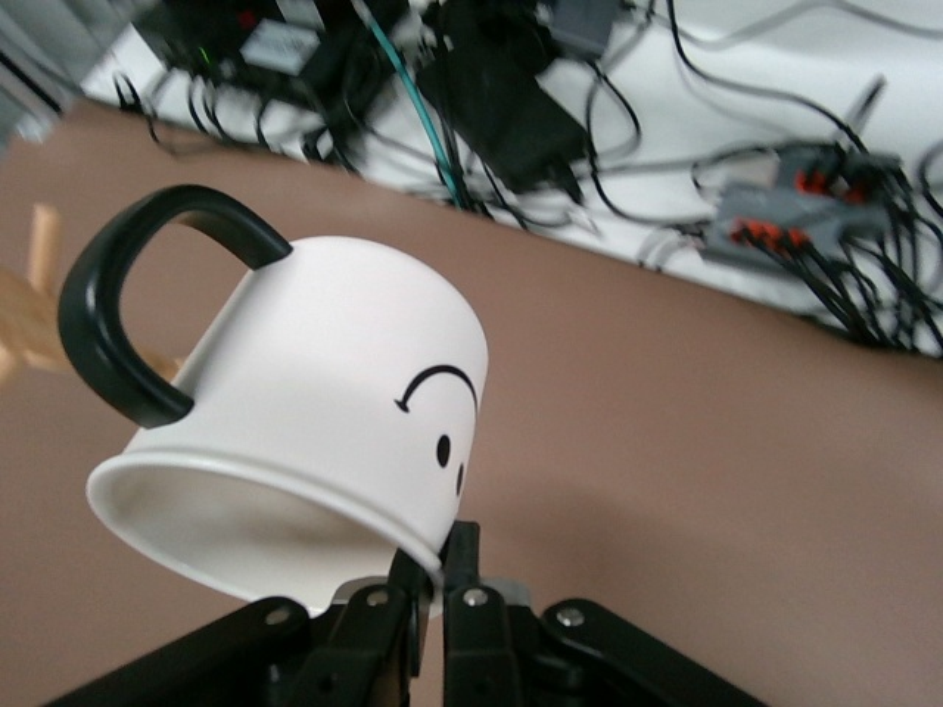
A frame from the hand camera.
the white smiley cup physical width: 0.097 m
